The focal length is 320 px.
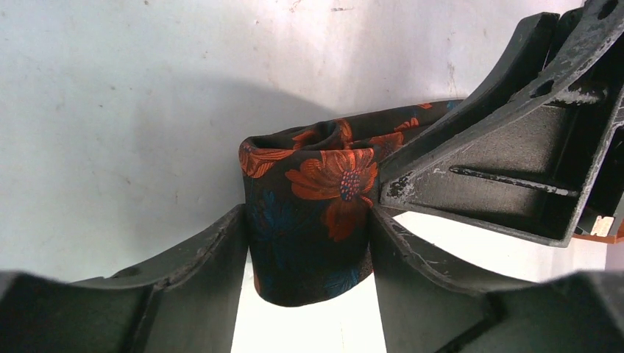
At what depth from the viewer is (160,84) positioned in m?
0.131

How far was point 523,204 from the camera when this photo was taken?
0.145m

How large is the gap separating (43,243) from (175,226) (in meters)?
0.044

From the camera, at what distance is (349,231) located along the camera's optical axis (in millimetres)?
126

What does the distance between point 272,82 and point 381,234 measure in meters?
0.094

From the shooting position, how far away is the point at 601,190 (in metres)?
0.136

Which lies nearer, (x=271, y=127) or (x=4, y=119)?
(x=4, y=119)

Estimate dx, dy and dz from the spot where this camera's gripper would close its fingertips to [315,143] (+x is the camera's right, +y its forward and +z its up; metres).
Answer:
(0.003, -0.023, 0.031)

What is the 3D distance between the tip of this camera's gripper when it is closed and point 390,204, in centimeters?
3.9

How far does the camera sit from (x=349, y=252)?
0.126m

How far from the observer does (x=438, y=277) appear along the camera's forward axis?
6.9 centimetres

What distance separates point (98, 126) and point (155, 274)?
7.7 centimetres

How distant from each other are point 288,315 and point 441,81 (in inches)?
8.10

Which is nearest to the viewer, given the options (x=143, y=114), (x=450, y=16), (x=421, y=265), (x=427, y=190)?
(x=421, y=265)

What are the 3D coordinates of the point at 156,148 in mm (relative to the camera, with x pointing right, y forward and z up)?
(-66, 131, 12)

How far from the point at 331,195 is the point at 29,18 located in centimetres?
11.9

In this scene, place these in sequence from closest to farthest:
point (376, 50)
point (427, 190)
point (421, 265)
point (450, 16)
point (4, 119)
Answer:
point (421, 265) → point (4, 119) → point (427, 190) → point (376, 50) → point (450, 16)

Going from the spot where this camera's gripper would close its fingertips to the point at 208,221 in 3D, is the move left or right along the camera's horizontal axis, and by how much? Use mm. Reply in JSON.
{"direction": "left", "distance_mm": 46}

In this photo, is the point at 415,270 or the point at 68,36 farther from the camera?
the point at 68,36

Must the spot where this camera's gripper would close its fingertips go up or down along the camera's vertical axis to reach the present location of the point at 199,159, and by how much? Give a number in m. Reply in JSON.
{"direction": "up", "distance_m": 0.026}

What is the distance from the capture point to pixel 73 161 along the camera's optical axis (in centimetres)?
11.5

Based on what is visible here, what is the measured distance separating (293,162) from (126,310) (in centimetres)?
7.1

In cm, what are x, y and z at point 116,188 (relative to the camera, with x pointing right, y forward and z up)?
(-7.8, 12.3, -0.4)

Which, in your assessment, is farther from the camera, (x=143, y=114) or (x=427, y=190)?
(x=427, y=190)

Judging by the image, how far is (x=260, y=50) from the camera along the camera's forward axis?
6.16 inches

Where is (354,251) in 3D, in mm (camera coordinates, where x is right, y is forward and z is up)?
(16, 128, -30)

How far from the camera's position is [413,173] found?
0.479ft
